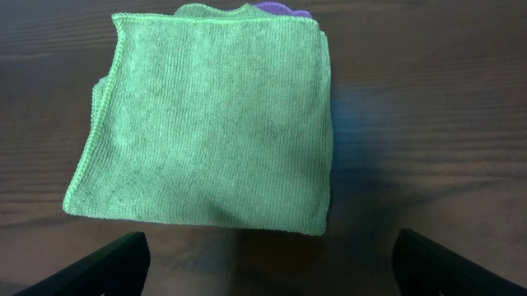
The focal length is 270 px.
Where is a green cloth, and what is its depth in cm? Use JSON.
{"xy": [207, 152], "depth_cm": 15.7}
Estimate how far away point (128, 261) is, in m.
0.09
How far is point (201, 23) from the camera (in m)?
0.17
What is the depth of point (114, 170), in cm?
15.7
